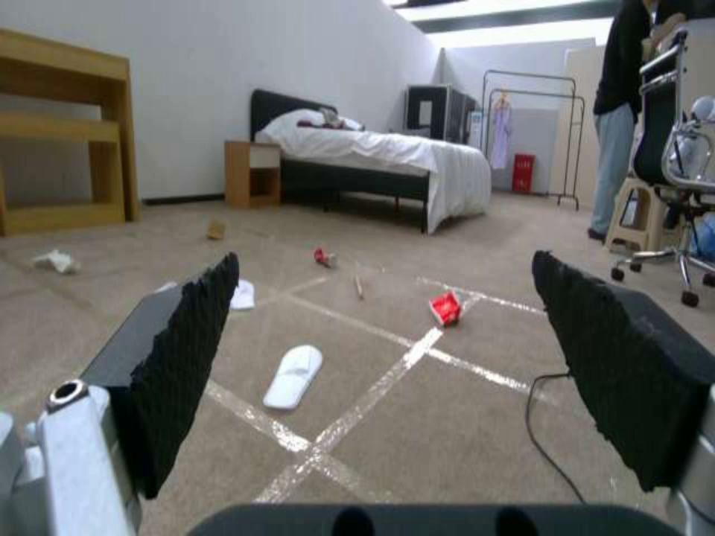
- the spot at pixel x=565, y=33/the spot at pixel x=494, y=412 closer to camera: The spot at pixel x=494, y=412
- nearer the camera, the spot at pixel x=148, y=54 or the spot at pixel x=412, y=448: The spot at pixel x=412, y=448
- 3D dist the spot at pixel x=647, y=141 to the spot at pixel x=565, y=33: 5.07 m
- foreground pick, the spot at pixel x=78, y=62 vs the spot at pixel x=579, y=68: The spot at pixel x=78, y=62
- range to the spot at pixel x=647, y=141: 2.13 m
